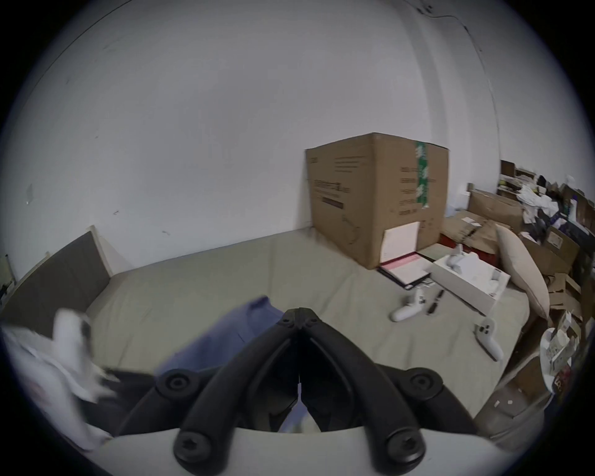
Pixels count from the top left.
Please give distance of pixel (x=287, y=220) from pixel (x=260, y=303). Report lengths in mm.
The distance is about 674 millimeters.
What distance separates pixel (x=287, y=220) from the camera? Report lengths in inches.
The camera is 43.4 inches from pixel (x=287, y=220).
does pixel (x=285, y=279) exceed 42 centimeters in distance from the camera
yes
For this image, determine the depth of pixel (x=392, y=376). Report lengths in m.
That's 0.048 meters.
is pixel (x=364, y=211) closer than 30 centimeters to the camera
no
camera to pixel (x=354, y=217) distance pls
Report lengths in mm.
I'd estimate 682 millimeters.
